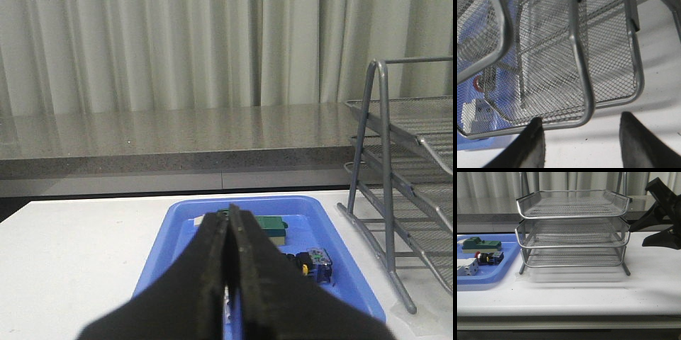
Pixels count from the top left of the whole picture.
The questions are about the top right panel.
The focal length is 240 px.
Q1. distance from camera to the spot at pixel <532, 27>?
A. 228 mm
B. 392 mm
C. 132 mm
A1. B.

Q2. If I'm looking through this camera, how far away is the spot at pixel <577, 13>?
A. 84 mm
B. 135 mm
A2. B.

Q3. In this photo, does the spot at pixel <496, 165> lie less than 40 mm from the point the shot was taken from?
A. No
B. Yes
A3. A.

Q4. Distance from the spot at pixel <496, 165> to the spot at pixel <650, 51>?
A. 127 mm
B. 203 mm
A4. B.

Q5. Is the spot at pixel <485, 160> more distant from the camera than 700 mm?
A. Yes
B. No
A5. B.

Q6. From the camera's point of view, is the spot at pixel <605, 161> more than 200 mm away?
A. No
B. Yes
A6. B.

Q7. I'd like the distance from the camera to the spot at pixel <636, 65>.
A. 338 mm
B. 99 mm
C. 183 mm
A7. C.

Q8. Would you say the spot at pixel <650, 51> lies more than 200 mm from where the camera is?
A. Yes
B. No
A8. A.

